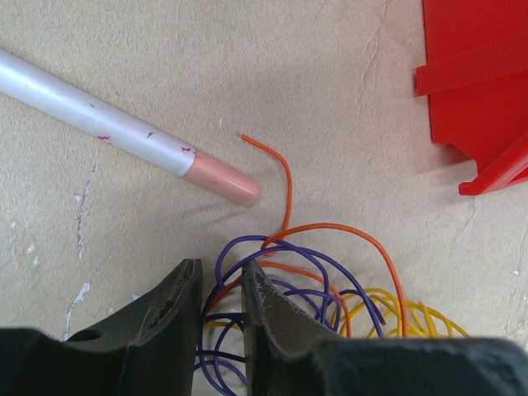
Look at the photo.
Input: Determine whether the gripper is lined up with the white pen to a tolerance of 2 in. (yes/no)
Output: no
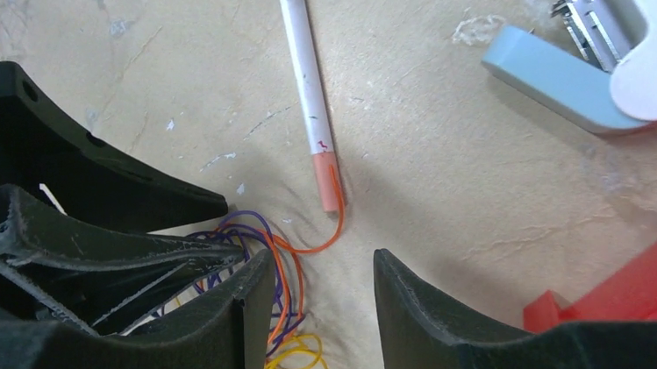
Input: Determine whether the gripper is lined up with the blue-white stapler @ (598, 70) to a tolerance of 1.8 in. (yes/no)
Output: no
